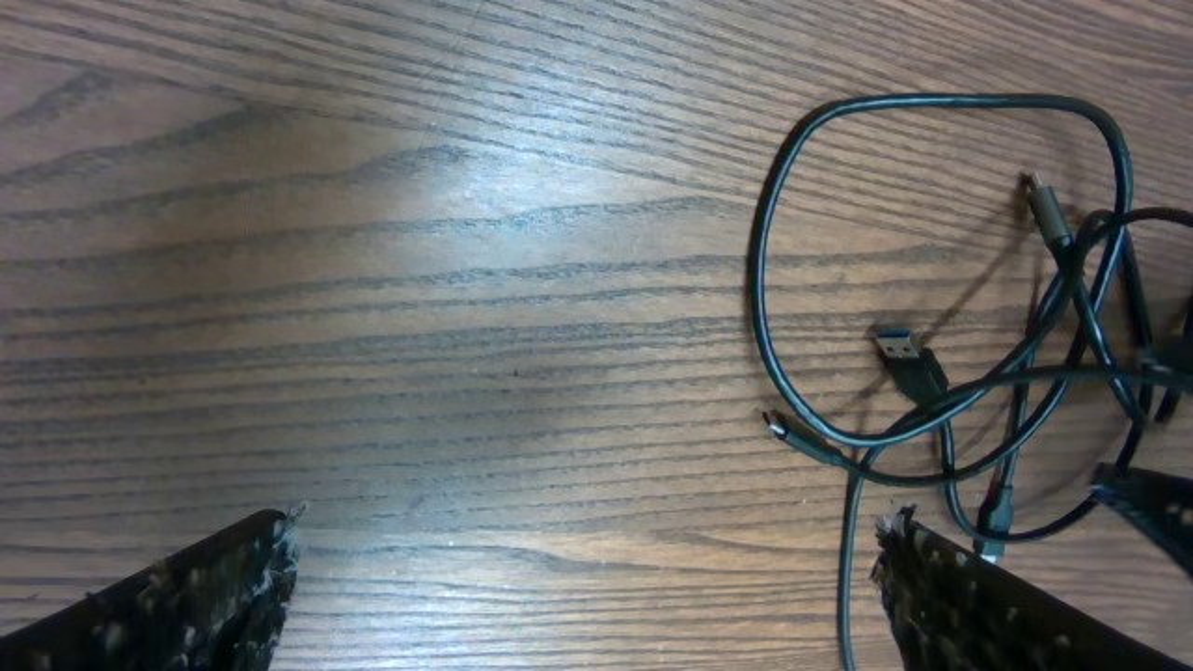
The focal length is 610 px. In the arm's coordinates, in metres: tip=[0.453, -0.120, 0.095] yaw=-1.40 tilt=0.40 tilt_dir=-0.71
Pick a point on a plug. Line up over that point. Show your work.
Plug: pixel (903, 355)
Going straight down, the gripper lands at: (495, 381)
Offset right in the picture: about 0.151 m
Offset up in the picture: about 0.001 m
Picture right, in the arm's axes = (cos(yaw), sin(yaw)) = (cos(-1.40), sin(-1.40)) = (0.170, -0.985)
Picture up, in the arm's axes = (-sin(yaw), cos(yaw)) = (0.985, 0.170)
Move = offset right * picture right + offset up * picture up = 0.151 * (0.170, -0.985) + 0.001 * (0.985, 0.170) = (0.027, -0.149) m
Goal = tip + move = (0.453, -0.120) + (0.027, -0.149) = (0.480, -0.269) m
Distance to move = sqrt(0.027^2 + (-0.149)^2) = 0.151 m
Lined up to begin with (within 0.02 m)? 0.151 >= 0.02, so no
